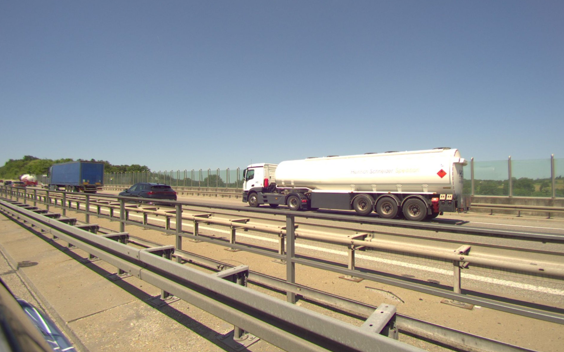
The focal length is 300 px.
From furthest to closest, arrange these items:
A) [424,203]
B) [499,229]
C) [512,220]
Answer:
[512,220] → [424,203] → [499,229]

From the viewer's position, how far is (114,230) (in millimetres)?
8232

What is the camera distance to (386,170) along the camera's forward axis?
1482 cm

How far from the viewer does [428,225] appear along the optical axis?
12.5m

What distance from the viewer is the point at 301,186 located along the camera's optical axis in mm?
18614

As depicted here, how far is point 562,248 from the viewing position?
7717 mm

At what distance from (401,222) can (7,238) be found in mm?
13530

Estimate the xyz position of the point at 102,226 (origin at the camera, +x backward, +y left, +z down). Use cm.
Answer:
(-899, 548, 150)

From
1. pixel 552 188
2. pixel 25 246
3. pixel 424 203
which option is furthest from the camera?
pixel 552 188

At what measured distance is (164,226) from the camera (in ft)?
30.7

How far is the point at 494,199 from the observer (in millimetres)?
11908

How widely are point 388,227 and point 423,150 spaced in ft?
17.3

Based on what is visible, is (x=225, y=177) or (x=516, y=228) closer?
(x=516, y=228)

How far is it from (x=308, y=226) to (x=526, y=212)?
14.8 m

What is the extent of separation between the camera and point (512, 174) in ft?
40.0

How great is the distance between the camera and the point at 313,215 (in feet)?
54.1

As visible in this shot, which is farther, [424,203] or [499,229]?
[424,203]

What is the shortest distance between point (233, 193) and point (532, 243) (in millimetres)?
30184

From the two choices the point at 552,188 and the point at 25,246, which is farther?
the point at 552,188

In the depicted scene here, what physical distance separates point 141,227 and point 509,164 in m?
13.9

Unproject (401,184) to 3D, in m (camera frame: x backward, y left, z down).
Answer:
(-14.33, -5.73, 0.41)

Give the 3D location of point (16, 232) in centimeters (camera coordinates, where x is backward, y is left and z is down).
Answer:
(-800, 723, 149)

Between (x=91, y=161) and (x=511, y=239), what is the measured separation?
121 ft
